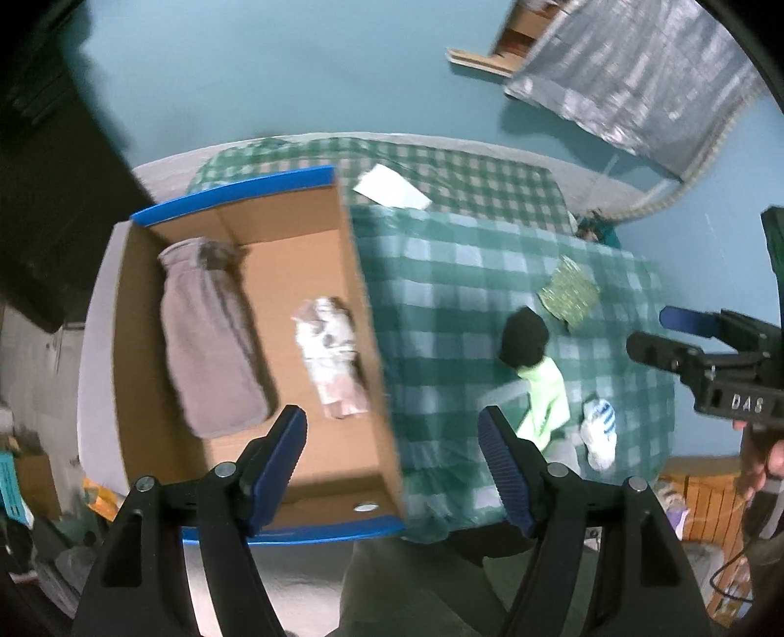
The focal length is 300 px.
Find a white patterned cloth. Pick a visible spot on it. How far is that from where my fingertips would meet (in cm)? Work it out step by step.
Where the fingertips would meet: pixel (389, 408), depth ~ 13.1 cm
White patterned cloth: pixel (330, 357), depth ~ 26.6 cm
Forward = object depth - fingertip depth = 26.6 - 13.1 = 13.5 cm
Right of the fingertips ~ -5.3 cm
Down from the fingertips ~ -1.0 cm
Straight-line distance = sqrt(forward**2 + right**2 + down**2) = sqrt(13.5**2 + (-5.3)**2 + (-1.0)**2) = 14.5 cm
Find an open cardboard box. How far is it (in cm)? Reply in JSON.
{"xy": [372, 343], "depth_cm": 20.7}
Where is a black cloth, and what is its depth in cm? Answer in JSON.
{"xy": [524, 337], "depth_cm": 30.9}
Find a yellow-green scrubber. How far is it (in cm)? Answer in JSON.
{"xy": [568, 293], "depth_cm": 36.3}
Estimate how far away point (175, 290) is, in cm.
25.1
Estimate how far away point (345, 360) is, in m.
0.269
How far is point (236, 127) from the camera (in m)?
0.648
